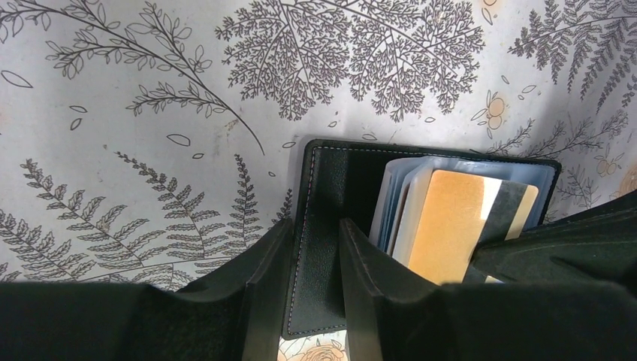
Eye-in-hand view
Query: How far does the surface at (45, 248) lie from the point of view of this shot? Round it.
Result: 12 cm
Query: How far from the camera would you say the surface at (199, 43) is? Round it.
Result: 12 cm
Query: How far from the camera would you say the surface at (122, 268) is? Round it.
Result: 13 cm
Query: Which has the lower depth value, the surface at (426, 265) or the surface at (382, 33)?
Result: the surface at (382, 33)
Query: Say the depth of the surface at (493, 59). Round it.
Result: 16 cm
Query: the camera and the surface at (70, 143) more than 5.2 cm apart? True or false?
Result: true
